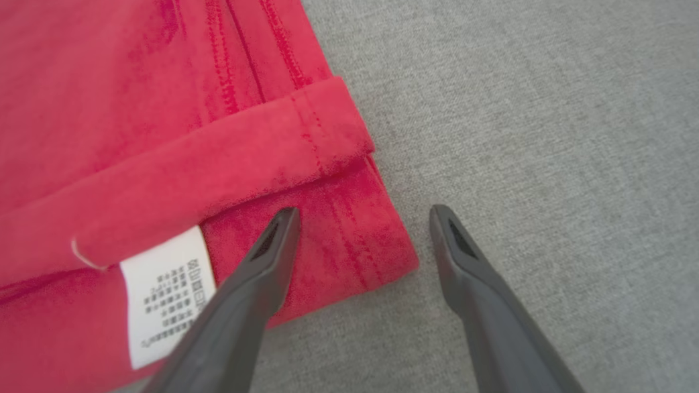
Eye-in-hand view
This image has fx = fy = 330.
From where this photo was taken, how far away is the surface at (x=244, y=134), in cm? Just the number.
10.2
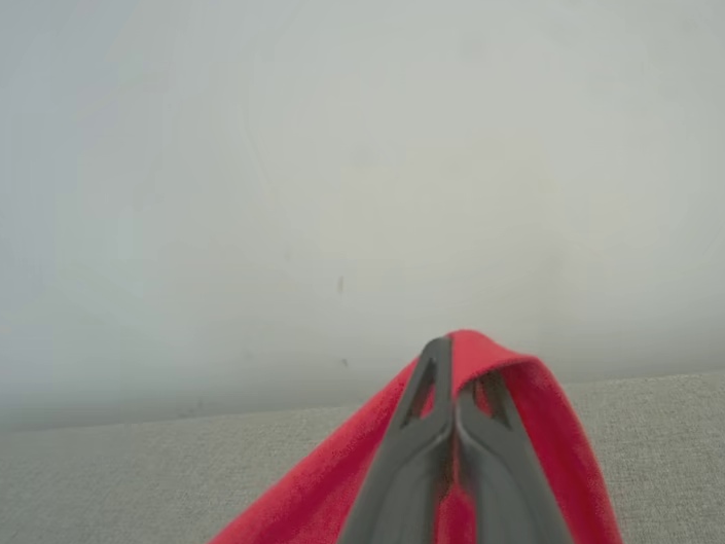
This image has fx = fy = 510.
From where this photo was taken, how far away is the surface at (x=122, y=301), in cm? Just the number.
47.1
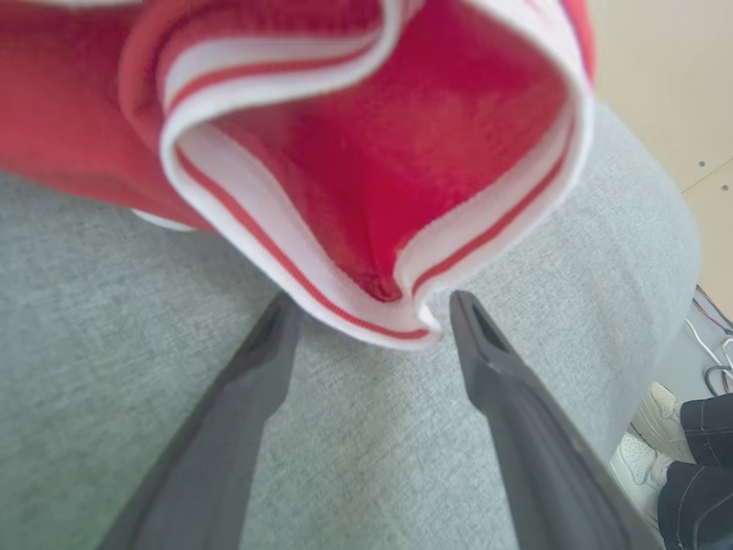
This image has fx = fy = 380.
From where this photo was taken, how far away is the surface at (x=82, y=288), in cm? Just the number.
9.1
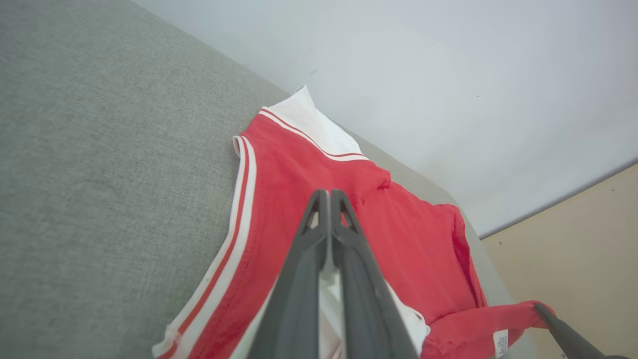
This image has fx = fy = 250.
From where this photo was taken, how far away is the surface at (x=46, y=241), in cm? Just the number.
10.6
